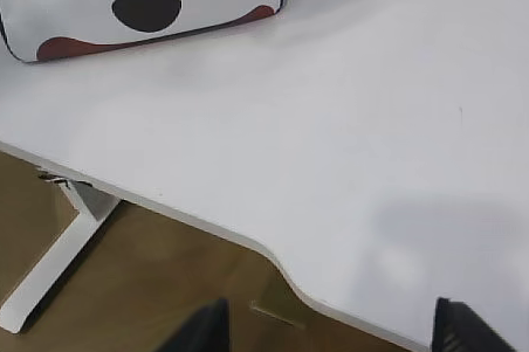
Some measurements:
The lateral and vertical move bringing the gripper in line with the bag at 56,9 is 20.8 cm left and 3.6 cm up.
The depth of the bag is 46.0 cm.
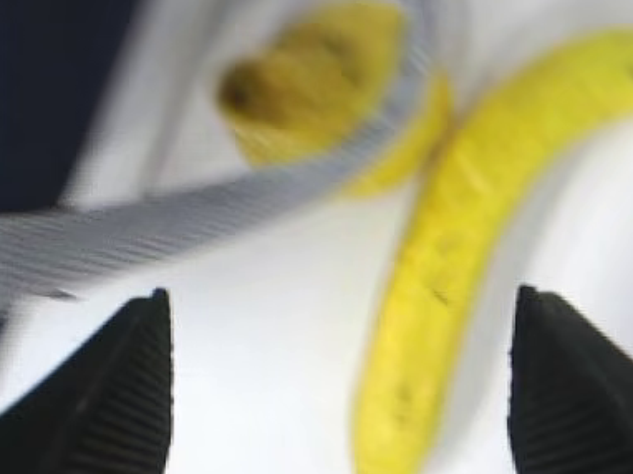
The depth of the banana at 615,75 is 31.5 cm.
